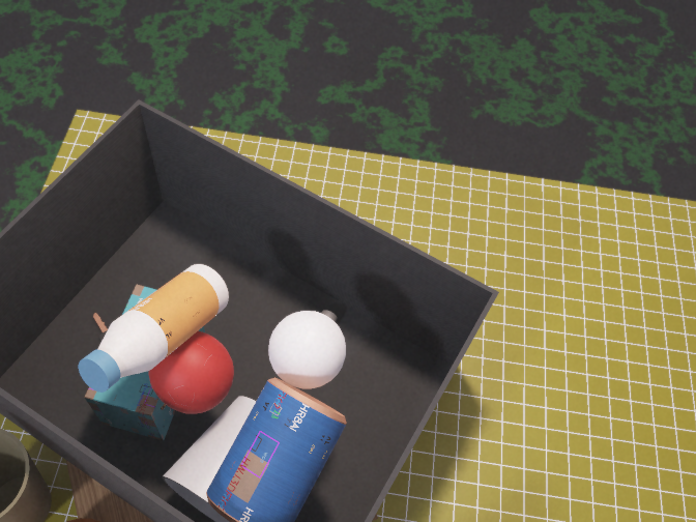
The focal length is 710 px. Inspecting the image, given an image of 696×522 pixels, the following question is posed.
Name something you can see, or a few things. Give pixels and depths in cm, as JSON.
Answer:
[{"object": "ball", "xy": [307, 349], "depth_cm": 57.9}, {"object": "bottle", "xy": [155, 327], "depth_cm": 55.8}, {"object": "can", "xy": [276, 456], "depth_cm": 54.4}]

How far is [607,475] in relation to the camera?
72.7 centimetres

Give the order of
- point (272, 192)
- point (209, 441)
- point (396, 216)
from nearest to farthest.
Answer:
point (209, 441)
point (272, 192)
point (396, 216)

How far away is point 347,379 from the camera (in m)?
0.753

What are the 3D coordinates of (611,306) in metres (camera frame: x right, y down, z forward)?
(0.302, 0.052, 0.829)

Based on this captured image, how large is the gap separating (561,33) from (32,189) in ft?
4.986

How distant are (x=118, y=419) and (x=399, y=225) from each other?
0.391 m

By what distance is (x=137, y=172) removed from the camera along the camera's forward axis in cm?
76.5

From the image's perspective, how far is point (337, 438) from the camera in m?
0.573

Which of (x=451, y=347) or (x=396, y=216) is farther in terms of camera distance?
(x=396, y=216)

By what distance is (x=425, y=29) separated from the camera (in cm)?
206.1

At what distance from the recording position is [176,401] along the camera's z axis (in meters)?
0.604

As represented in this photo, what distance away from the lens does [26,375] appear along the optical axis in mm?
725

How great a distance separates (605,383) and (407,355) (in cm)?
21.5

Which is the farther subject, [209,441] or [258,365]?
[258,365]

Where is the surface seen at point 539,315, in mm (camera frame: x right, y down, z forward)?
(216, 62, 815)

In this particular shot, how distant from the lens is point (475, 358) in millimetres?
781

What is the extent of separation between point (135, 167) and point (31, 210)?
0.475 feet
